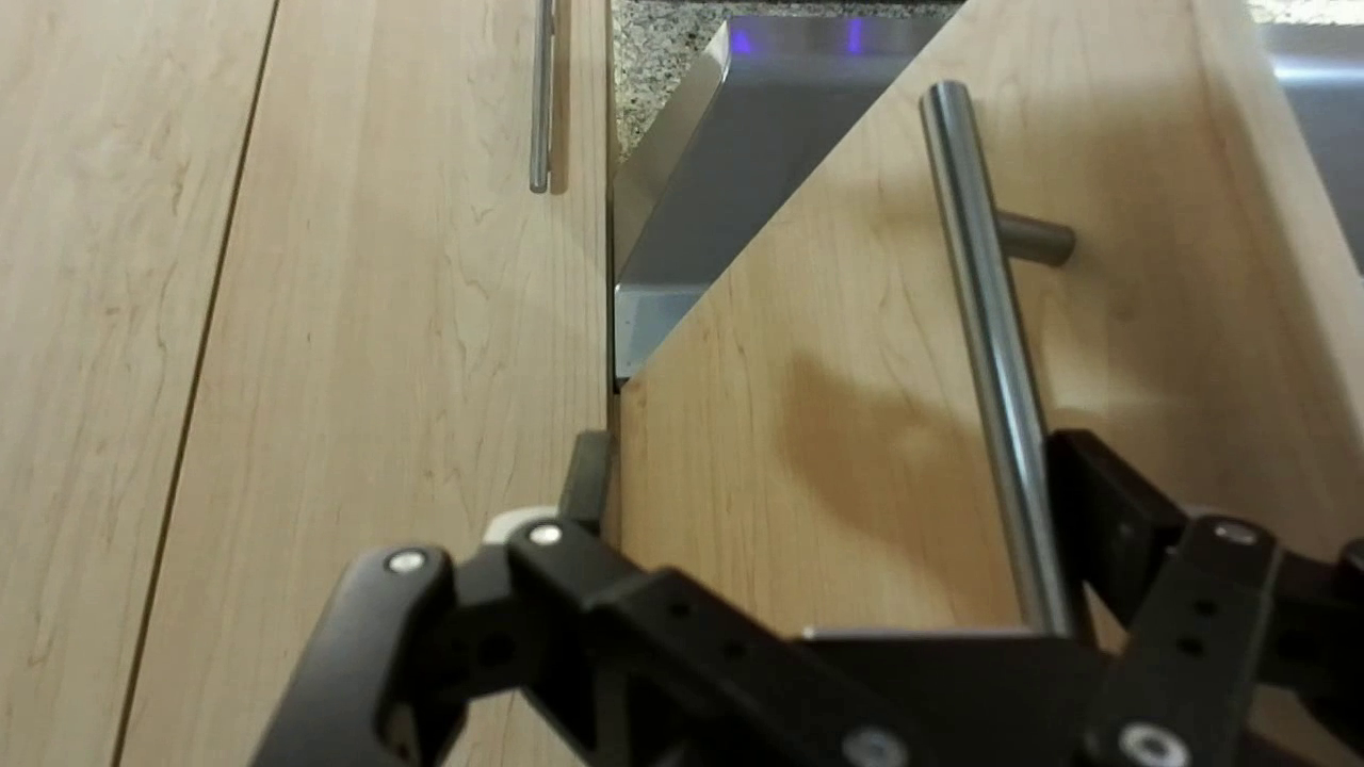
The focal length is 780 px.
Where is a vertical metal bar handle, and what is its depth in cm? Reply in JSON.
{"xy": [1006, 392], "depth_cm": 15.3}
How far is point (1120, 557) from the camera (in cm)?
13.1
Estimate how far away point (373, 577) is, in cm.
10.3
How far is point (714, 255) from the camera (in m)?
0.51
